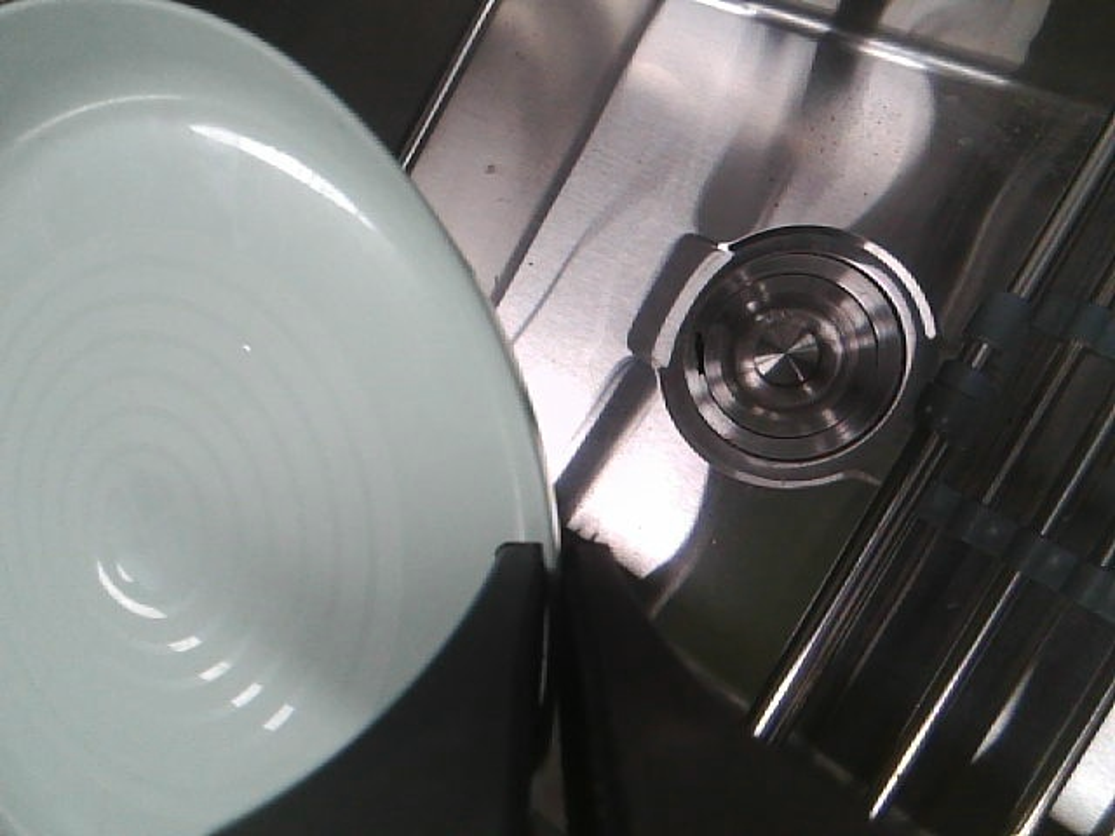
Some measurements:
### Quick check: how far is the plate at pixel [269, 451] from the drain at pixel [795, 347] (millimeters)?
Approximately 340 millimeters.

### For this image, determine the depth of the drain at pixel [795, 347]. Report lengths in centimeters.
That's 44.5 centimeters.

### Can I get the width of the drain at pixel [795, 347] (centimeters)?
My estimate is 11.5 centimeters.

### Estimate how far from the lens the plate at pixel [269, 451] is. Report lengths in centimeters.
15.4 centimeters from the camera.

